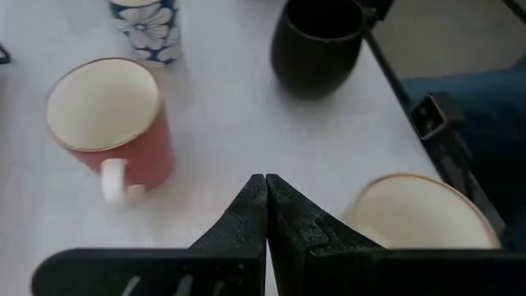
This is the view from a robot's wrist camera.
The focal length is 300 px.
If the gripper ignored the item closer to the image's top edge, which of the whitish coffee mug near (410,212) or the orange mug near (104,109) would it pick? The whitish coffee mug.
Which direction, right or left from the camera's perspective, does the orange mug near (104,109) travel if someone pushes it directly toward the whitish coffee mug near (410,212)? Right.
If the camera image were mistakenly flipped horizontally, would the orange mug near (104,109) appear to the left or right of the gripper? Right.
